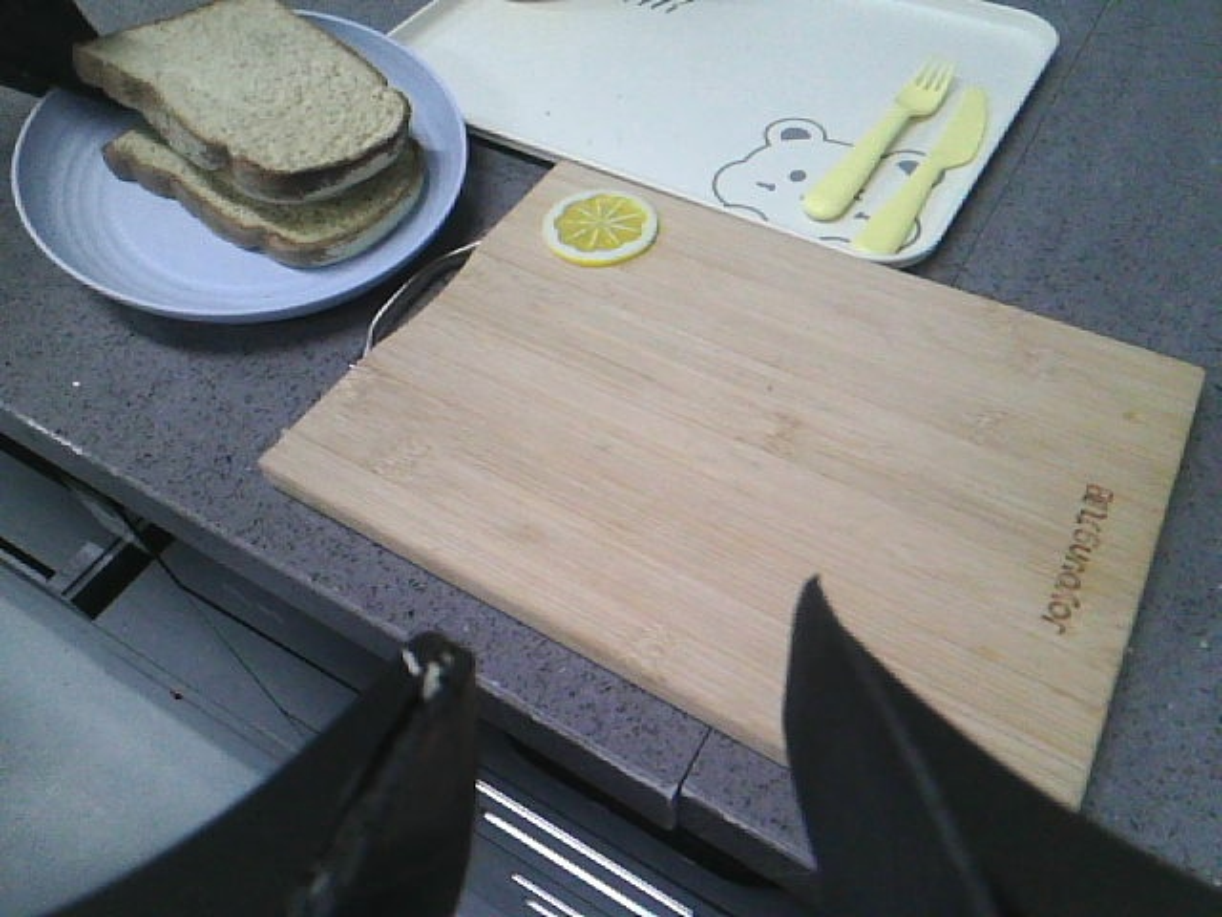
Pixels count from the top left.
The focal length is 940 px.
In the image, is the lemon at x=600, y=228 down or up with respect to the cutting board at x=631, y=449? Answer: up
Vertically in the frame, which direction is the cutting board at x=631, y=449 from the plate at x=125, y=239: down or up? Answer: down
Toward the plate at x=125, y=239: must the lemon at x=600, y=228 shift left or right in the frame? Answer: left
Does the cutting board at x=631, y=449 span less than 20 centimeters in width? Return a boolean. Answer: false
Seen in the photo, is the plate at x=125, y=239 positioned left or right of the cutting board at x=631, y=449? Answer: left
